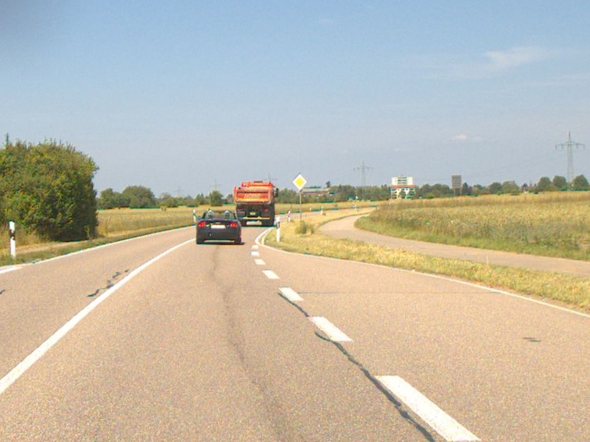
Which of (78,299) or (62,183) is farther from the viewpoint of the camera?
(62,183)

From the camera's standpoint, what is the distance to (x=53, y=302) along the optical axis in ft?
60.6

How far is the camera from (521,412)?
9217 millimetres

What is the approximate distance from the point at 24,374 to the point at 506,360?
4871 millimetres

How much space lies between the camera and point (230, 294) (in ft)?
68.7

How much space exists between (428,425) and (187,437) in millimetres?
1776

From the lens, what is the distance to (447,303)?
62.8 ft

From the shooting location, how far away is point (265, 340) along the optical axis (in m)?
13.9

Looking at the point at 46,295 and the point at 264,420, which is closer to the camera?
the point at 264,420

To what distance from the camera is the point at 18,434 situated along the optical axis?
792 cm

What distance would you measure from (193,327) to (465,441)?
7.53 m

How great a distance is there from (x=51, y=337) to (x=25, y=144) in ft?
210

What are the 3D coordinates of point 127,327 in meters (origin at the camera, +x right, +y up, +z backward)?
(-2.11, -1.28, -14.96)

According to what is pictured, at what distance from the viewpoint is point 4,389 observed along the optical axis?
988cm

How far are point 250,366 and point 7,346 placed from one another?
2.94 m

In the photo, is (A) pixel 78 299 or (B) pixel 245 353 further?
(A) pixel 78 299

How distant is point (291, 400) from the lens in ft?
31.5

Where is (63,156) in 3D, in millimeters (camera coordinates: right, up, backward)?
(-14277, 3797, -72908)

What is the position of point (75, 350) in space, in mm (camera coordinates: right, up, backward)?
(-2303, -1304, -12467)

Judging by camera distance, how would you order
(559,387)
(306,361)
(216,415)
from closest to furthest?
(216,415) → (559,387) → (306,361)

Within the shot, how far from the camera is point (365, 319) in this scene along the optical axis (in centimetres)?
1672

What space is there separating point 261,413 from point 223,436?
0.98m

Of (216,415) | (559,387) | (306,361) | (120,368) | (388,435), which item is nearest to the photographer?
(388,435)
